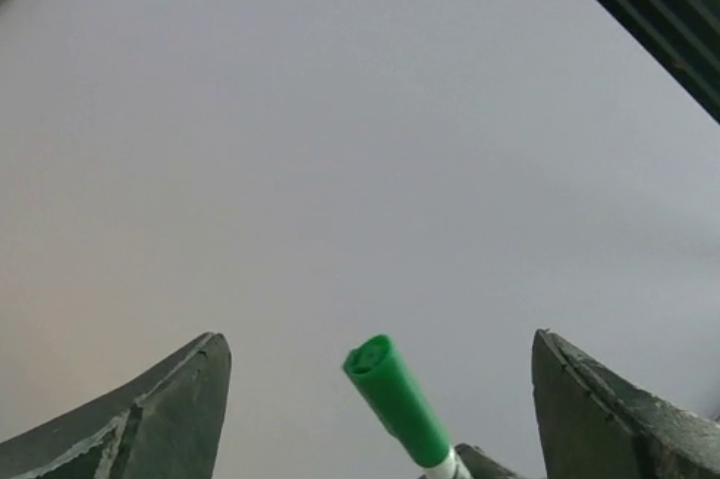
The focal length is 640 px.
[INFO] the small green marker cap at pixel (374, 366) depth value: 5 inches.
